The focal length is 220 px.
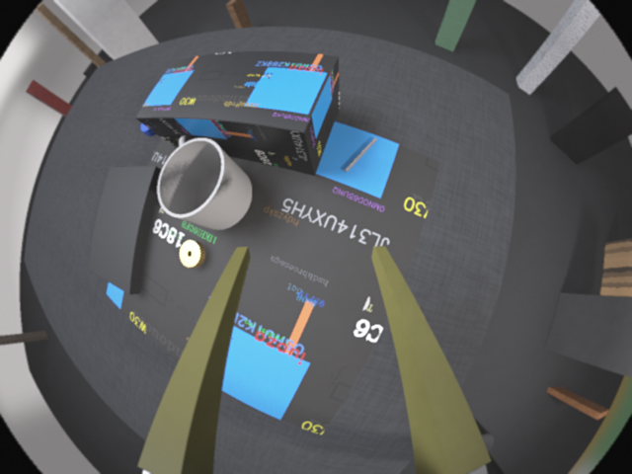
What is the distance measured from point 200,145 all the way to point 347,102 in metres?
0.202

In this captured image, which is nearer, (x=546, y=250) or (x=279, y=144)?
(x=279, y=144)

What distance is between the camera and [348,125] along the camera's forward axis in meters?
0.269

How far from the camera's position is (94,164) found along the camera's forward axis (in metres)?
0.323

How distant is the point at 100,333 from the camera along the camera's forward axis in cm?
26.9

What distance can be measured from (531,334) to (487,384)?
366mm

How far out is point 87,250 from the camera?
0.294m

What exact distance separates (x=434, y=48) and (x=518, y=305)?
1.624 m

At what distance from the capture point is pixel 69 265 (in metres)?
0.299

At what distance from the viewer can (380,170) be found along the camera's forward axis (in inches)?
10.15

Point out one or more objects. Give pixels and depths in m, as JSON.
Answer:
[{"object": "mug", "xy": [197, 183], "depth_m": 0.269}, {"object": "gear", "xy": [189, 253], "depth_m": 0.257}, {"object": "box", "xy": [250, 105], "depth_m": 0.178}]

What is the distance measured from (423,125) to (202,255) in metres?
0.341

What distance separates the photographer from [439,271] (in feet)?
0.776

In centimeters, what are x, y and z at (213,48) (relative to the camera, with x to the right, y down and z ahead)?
(-21.8, -40.1, 32.5)

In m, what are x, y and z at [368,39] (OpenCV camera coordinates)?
(0.097, -0.360, 0.292)

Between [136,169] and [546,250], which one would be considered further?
[546,250]

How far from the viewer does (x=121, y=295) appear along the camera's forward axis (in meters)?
0.271

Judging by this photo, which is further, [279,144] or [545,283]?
[545,283]
